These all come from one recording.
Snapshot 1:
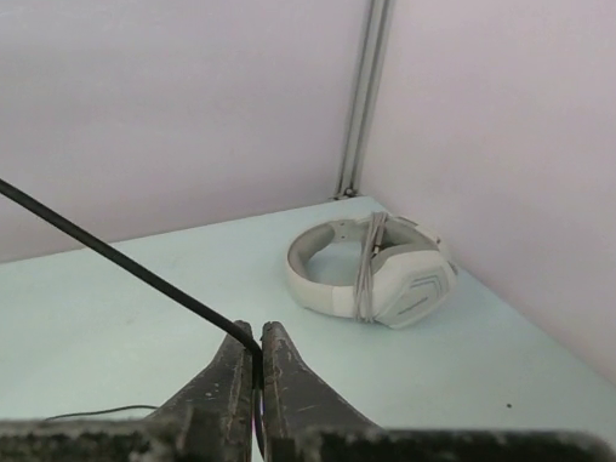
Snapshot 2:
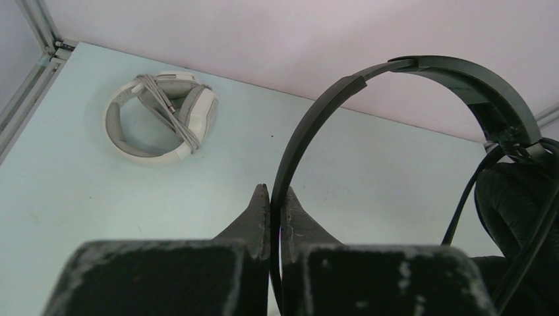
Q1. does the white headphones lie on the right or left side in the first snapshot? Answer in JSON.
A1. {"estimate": "right"}

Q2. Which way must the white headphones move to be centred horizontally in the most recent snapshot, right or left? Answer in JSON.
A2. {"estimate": "right"}

